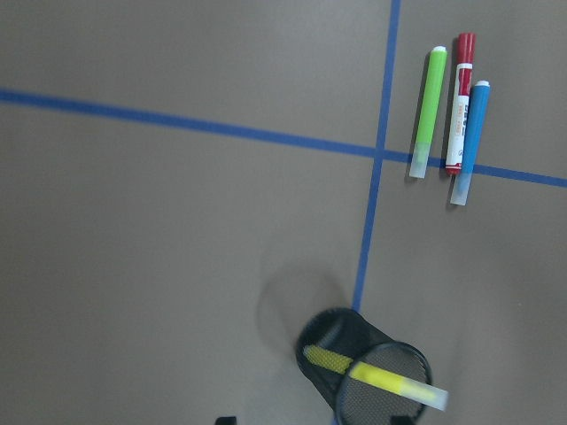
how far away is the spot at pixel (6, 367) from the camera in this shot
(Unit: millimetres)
The spot at pixel (6, 367) sits about 316 millimetres away.
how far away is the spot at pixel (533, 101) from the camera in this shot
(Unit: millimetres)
The spot at pixel (533, 101) sits about 481 millimetres away.
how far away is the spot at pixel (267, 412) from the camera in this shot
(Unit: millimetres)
The spot at pixel (267, 412) sits about 394 millimetres away.
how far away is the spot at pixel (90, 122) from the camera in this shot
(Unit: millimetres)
The spot at pixel (90, 122) sits about 324 millimetres away.
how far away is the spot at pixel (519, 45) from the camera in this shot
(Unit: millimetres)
The spot at pixel (519, 45) sits about 468 millimetres away.
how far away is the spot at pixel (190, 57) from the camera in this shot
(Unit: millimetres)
The spot at pixel (190, 57) sits about 346 millimetres away.
